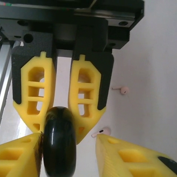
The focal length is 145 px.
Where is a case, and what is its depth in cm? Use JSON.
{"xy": [58, 144], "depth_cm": 7.6}
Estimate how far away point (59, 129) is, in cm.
7.8
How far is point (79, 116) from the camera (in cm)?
10.1
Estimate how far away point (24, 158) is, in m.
0.062
